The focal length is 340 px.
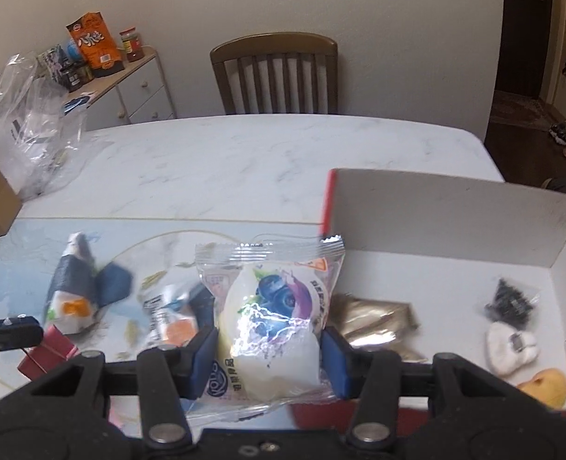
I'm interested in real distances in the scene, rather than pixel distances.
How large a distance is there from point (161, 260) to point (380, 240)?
0.26 m

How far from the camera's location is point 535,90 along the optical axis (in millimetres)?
2244

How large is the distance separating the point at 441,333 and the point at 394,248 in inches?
4.33

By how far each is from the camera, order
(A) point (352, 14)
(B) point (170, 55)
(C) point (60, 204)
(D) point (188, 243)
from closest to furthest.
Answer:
1. (D) point (188, 243)
2. (C) point (60, 204)
3. (A) point (352, 14)
4. (B) point (170, 55)

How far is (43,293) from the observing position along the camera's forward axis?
39.3 cm

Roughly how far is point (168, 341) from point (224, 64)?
110.0 cm

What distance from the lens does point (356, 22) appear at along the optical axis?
3.336ft

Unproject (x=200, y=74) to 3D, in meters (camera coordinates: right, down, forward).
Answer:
(-0.321, -0.622, 1.256)

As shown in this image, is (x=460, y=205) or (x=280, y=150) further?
(x=280, y=150)

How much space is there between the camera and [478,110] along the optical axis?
113.6 centimetres

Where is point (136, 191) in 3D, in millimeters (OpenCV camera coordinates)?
(-237, -65, 528)

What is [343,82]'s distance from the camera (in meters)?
1.19

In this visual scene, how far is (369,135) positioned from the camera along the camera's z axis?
1.854 ft

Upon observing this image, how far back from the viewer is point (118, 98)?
1020 mm

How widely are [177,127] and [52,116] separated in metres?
0.34

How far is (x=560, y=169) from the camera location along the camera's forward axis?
5.406ft

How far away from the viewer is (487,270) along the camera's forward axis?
13.46 inches

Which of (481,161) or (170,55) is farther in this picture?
(170,55)

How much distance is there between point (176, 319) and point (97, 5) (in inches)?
55.17

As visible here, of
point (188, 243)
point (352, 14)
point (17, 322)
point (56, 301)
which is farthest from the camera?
point (352, 14)

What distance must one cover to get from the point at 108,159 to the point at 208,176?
26.3cm

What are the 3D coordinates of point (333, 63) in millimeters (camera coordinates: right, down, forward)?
(175, -568, 1075)

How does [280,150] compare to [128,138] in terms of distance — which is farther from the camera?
[128,138]
